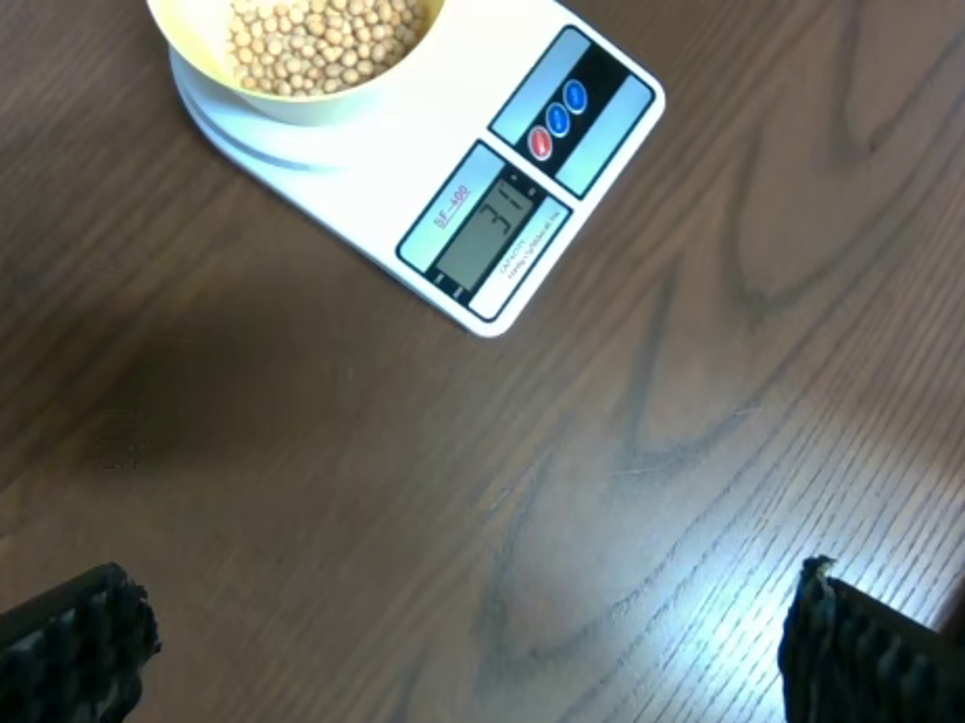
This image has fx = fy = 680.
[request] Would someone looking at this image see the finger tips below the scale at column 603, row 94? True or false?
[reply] True
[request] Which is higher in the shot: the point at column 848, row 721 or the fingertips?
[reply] The fingertips
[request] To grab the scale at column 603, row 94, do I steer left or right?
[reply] Right
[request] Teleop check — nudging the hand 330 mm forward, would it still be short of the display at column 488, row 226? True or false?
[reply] False
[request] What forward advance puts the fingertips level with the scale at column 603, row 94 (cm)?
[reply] Approximately 27.7 cm
